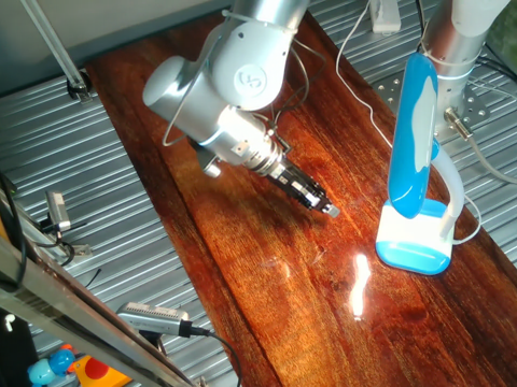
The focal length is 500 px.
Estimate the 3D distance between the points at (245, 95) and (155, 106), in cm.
17.8
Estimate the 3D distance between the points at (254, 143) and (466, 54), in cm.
48.5
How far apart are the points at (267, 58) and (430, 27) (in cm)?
48.8
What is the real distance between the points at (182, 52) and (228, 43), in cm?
14.0
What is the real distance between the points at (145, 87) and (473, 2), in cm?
58.1
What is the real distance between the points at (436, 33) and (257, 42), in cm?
48.4
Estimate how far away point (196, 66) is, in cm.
74.0
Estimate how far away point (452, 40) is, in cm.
98.3
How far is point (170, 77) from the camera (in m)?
0.750
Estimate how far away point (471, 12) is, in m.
0.904
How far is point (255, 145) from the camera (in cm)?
85.1
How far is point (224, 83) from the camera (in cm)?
67.3
